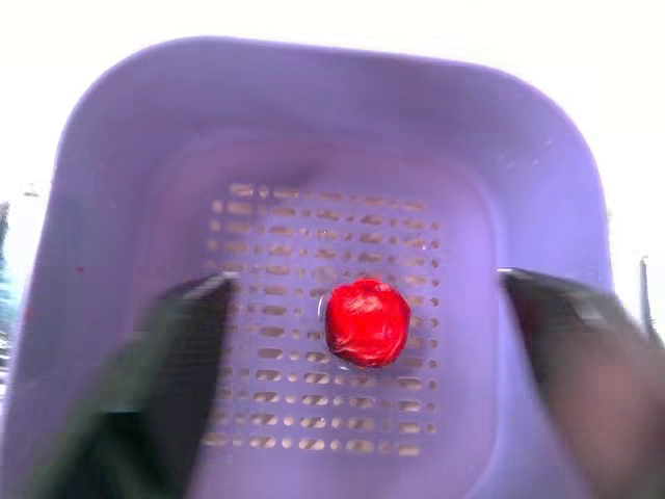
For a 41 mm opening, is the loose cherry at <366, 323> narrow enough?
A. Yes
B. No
A
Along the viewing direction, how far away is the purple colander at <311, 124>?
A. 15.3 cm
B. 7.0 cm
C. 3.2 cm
A
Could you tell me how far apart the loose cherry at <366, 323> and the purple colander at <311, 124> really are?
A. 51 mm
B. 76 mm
B
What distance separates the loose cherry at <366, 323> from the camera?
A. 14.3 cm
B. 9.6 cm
A
